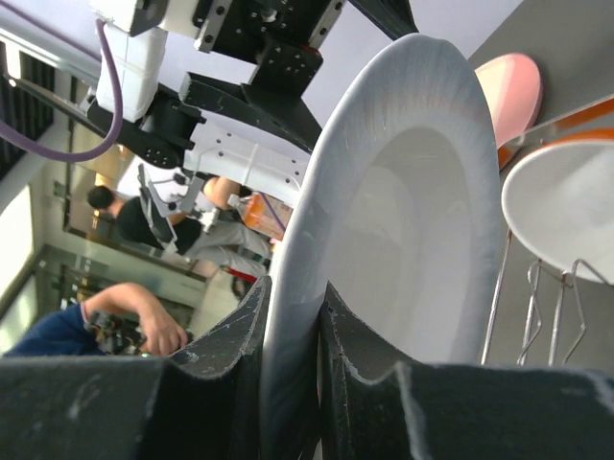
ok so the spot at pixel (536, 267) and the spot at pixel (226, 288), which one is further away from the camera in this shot spot at pixel (226, 288)
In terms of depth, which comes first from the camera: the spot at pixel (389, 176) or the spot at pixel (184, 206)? spot at pixel (389, 176)
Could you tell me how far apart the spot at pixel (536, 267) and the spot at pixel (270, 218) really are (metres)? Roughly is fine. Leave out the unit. 0.71
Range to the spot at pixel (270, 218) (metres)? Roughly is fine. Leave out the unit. 0.99
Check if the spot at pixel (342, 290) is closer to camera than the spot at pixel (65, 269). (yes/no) yes
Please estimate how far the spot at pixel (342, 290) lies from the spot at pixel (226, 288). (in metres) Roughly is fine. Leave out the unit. 4.33
